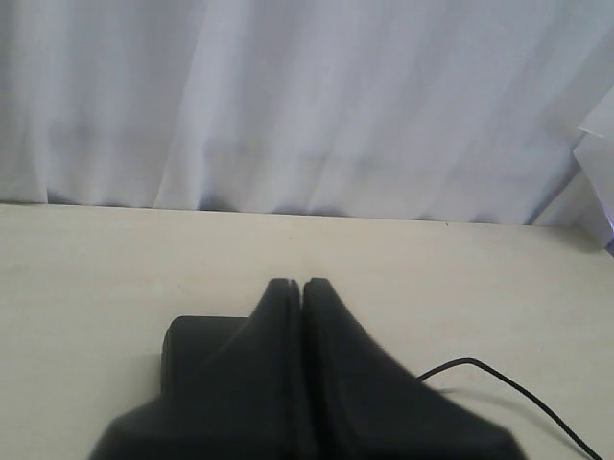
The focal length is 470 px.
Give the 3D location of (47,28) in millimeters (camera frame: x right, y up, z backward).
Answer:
(-261, 183, -483)

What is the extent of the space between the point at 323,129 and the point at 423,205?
0.30 metres

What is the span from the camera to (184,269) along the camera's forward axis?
60.0cm

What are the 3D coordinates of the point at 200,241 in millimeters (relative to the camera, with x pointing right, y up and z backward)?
(-145, -45, -654)

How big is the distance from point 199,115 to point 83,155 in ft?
0.49

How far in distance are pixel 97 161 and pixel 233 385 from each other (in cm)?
59.7

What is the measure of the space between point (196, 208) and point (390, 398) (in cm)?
66.2

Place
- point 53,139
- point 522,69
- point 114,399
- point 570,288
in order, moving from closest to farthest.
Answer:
point 114,399 < point 53,139 < point 522,69 < point 570,288

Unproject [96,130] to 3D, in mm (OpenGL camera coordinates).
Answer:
(-252, 94, -575)

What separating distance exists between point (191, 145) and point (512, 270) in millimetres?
611

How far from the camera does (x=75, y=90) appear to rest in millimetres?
536

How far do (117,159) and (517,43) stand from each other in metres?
0.59

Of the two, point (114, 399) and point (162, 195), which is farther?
point (162, 195)

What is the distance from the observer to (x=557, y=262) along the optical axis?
951 millimetres

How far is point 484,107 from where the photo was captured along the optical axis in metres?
0.77

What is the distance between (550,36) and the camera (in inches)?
28.05

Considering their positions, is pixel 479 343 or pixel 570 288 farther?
pixel 570 288

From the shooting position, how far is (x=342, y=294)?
0.66 m

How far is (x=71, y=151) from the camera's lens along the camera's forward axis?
0.58 metres

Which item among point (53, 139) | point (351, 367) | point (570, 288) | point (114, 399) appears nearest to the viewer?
point (351, 367)

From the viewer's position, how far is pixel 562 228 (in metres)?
1.10

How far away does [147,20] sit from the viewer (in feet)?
1.68
